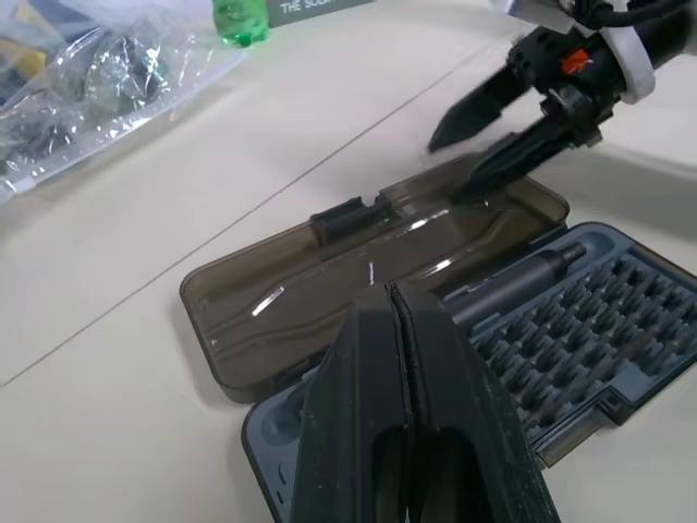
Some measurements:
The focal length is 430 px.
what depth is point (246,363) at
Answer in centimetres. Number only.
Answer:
19.3
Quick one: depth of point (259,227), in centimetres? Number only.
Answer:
27.1
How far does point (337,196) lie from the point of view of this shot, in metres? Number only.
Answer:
0.285
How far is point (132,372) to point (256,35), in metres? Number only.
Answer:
0.446
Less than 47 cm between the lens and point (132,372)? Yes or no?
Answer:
yes
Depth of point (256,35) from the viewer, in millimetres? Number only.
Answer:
509
